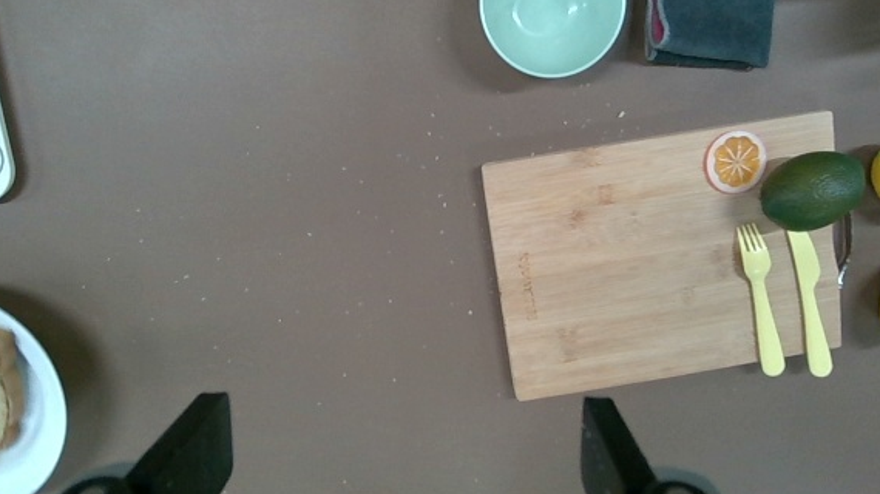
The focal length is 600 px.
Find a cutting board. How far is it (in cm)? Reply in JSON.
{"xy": [624, 287], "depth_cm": 56.7}
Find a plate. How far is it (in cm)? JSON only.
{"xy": [6, 477], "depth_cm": 58.9}
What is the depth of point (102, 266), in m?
0.57
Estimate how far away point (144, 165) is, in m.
0.55
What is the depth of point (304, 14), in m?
0.53
